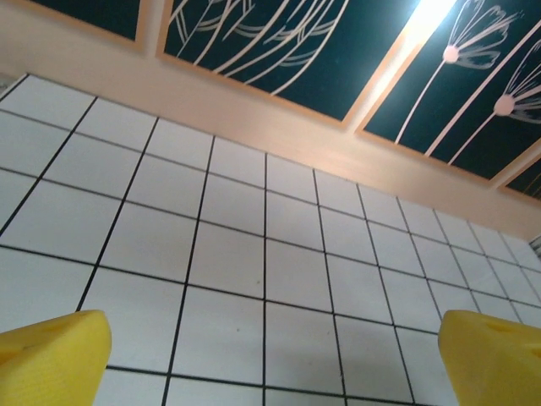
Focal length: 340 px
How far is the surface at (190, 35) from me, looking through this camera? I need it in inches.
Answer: The surface at (190, 35) sits about 19 inches away.
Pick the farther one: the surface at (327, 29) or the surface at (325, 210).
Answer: Looks like the surface at (325, 210).
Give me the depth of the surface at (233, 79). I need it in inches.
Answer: Looks like 21 inches.
